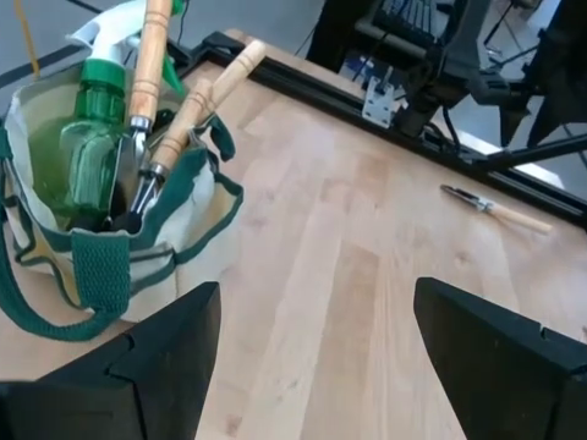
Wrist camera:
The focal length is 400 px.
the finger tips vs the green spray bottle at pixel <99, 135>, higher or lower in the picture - Lower
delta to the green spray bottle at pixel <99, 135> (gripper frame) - Left 13.3 cm; up 2.1 cm; forward 17.8 cm
